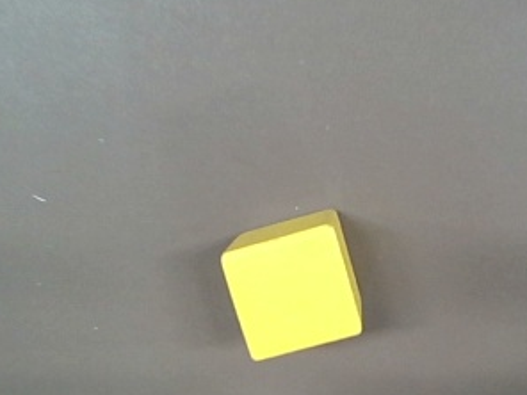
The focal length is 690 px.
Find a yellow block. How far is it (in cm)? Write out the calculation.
Location: (287, 271)
Edges: (233, 301), (352, 269)
Size in pixels = √((352 - 233)² + (301 - 269)²) = 123 px
True size ≈ 5.1 cm
Distance = focal length · true size / size in pixels = 690 · 5.1 / 123 = 28.6 cm
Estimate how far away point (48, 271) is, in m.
0.33
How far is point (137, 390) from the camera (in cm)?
34.4
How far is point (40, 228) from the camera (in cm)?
33.0
